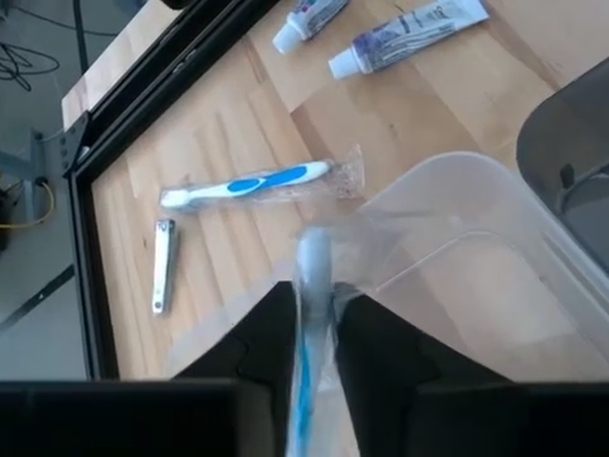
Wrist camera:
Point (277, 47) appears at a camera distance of 33.8 cm.
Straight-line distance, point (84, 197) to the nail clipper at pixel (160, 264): 16.8 cm.
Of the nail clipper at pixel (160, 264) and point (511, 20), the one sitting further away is the nail clipper at pixel (160, 264).
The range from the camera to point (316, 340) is 8.9 cm.
